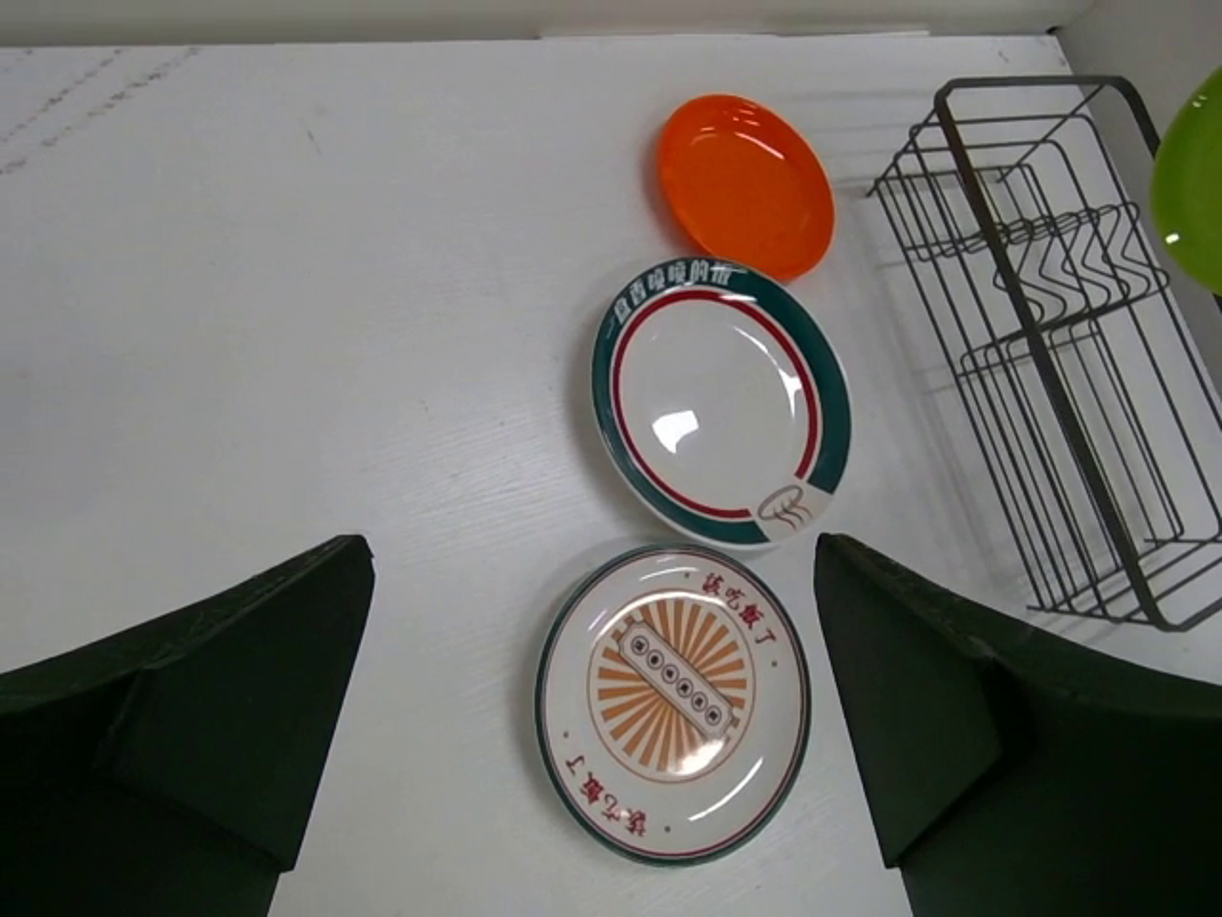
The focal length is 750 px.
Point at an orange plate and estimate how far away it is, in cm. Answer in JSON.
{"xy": [745, 182], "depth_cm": 55.8}
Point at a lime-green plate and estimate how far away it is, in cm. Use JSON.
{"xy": [1186, 191], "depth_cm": 44.1}
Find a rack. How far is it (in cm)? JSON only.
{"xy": [1089, 396], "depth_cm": 67.2}
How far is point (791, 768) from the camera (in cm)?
44.9
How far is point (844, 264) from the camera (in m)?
0.588
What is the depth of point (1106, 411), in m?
0.677
